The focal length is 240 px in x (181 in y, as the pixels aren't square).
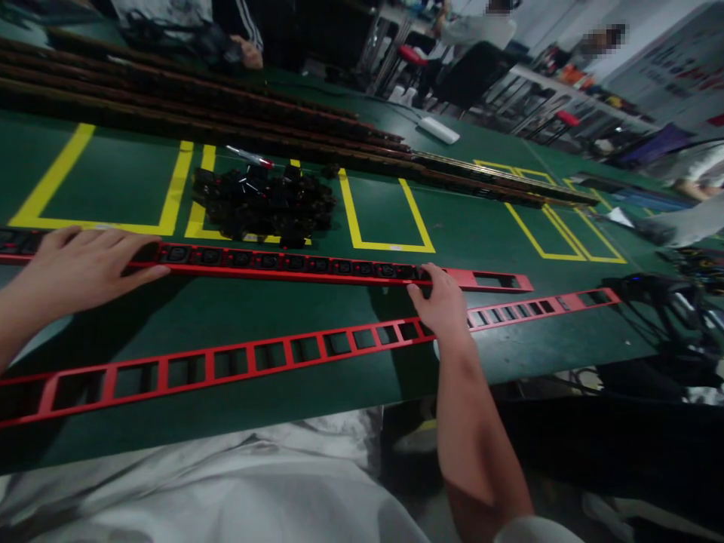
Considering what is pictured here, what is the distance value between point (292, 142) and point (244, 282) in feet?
1.430

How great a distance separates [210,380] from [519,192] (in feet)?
3.157

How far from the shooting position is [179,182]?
38.2cm

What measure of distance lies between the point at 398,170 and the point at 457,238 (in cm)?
27.4

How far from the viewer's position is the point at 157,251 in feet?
0.930

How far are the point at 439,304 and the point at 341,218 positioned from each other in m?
0.284

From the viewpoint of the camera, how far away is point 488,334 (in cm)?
46.8

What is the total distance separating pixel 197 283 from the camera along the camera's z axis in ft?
0.987

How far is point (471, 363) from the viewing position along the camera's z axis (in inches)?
13.42

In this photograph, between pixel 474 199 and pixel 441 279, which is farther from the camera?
pixel 474 199

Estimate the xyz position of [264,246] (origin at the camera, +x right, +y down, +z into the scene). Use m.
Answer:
(-0.163, -0.055, 0.383)

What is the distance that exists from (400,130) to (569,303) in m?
0.829

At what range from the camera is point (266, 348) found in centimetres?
31.0

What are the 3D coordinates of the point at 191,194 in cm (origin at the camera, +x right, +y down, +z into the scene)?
(-28.7, -17.3, 37.6)

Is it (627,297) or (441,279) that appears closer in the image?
(441,279)

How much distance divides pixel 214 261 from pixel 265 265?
6.6 cm

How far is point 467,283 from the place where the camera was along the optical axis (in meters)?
0.470

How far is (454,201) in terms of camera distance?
0.695 meters

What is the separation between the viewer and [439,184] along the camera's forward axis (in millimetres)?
673

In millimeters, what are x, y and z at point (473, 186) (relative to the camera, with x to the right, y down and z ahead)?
(311, -321, 714)
